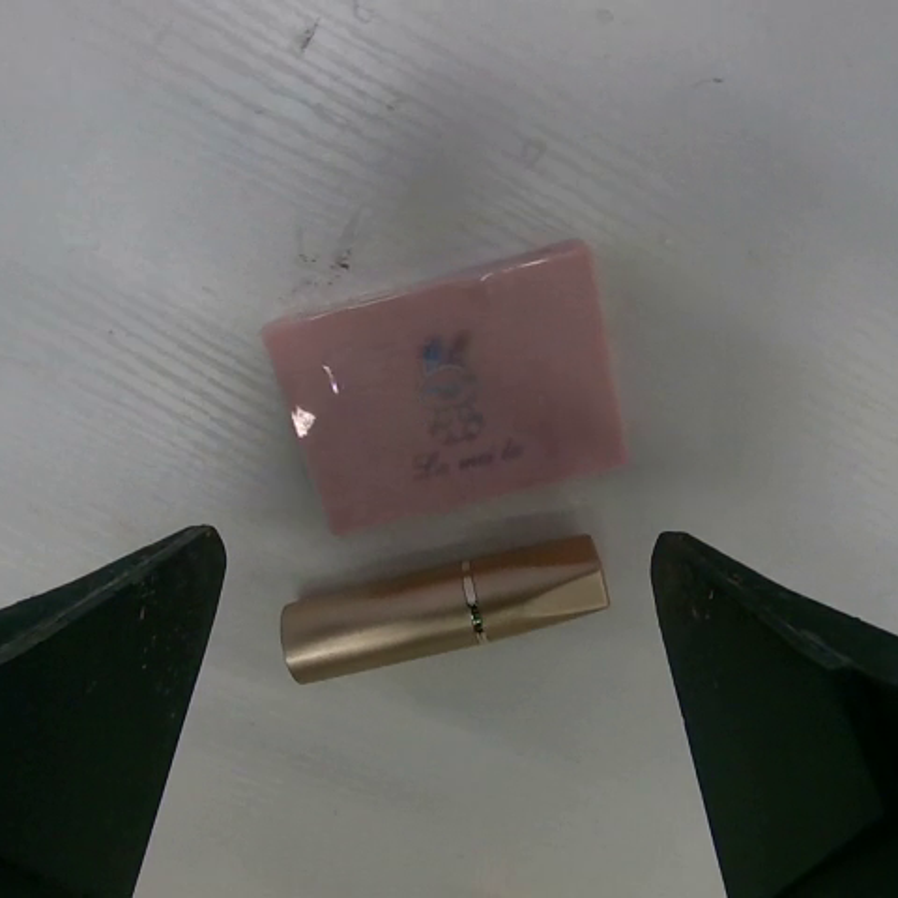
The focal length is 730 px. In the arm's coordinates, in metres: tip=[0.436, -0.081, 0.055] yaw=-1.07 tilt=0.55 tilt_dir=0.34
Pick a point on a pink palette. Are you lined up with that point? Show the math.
Pink palette: at (449, 378)
Where the gripper would land: (430, 495)
Error right in the image ≈ 0.004 m
Error up in the image ≈ 0.028 m
Image right, in the arm's axes = (cos(yaw), sin(yaw)) = (cos(-1.07), sin(-1.07)) = (0.480, -0.877)
Image up, in the arm's axes = (-sin(yaw), cos(yaw)) = (0.877, 0.480)
Move = error right × image right + error up × image up = 0.004 × (0.480, -0.877) + 0.028 × (0.877, 0.480) = (0.026, 0.010) m
Target = tip + move = (0.436, -0.081) + (0.026, 0.010) = (0.462, -0.071) m
Distance to move = √(0.026² + 0.010²) = 0.028 m
Lined up (within 0.02 m)? 0.028 ≥ 0.02, so no
